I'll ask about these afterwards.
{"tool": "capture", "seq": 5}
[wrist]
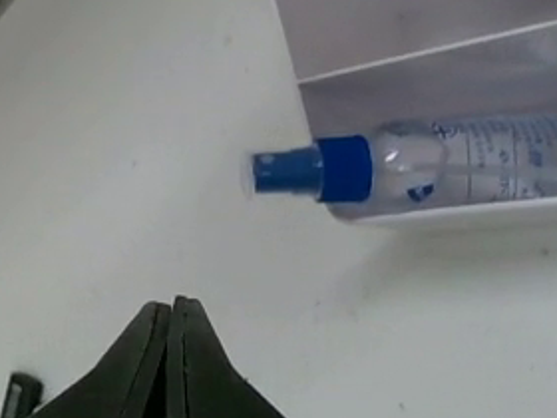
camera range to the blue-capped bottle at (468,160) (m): 0.265
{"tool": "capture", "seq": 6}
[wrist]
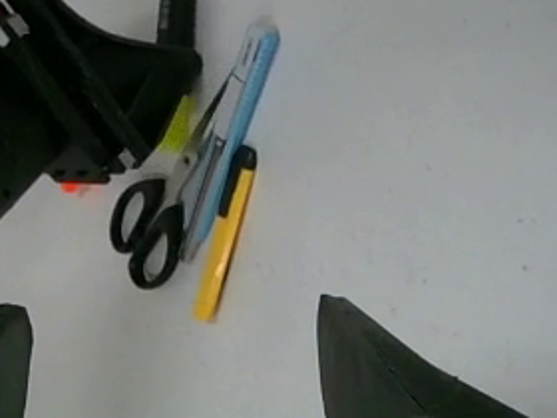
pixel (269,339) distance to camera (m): 0.402
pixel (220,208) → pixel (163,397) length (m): 0.134
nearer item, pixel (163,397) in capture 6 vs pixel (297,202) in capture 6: pixel (297,202) in capture 6
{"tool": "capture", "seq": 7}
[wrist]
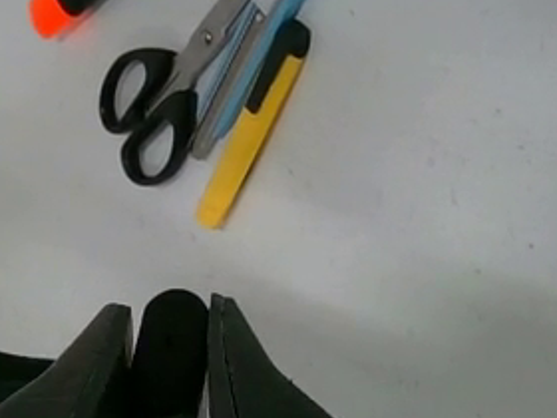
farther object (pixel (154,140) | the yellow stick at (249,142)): pixel (154,140)
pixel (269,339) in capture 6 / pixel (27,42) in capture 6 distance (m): 0.187
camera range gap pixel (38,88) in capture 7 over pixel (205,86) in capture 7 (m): 0.112
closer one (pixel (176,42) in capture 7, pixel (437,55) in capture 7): pixel (437,55) in capture 7
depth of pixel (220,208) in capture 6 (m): 0.414
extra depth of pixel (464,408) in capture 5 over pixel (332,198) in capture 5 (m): 0.061
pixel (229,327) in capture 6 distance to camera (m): 0.425
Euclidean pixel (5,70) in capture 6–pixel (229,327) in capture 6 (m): 0.181
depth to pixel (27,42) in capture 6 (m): 0.332
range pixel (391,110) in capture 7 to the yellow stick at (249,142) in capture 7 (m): 0.067
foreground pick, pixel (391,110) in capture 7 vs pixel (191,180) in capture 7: pixel (391,110) in capture 7
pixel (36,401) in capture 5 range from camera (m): 0.456
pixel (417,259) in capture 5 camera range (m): 0.341
